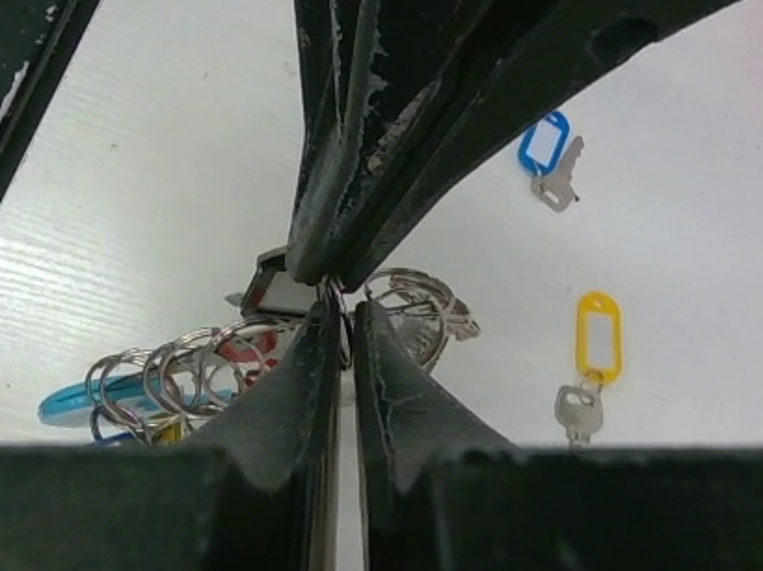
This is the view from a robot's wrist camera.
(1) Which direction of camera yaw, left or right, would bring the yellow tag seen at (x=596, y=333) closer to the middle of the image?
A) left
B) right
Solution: B
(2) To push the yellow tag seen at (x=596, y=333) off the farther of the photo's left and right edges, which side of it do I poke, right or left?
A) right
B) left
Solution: A
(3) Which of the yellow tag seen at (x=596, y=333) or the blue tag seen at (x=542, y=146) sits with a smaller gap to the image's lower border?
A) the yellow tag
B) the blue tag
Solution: A
